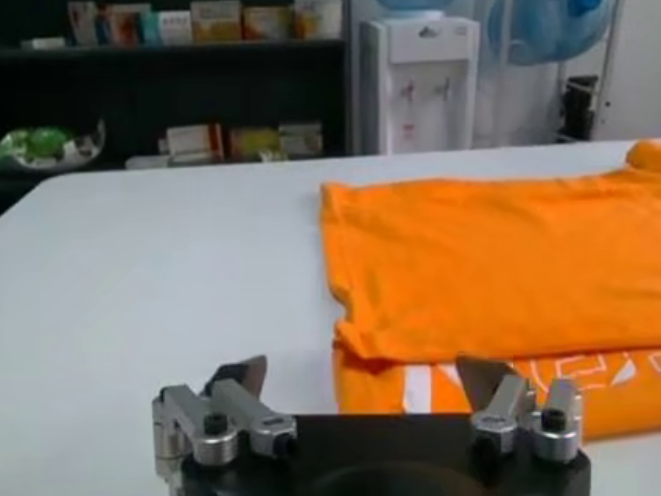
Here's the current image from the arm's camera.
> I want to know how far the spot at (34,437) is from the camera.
Estimated at 243 mm.
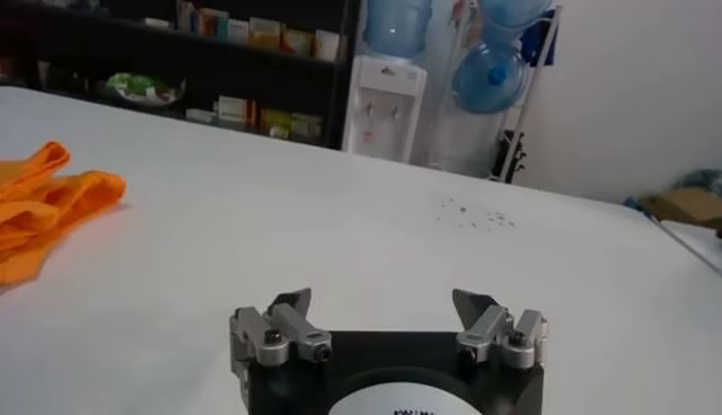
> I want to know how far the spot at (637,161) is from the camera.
Estimated at 1857 mm.
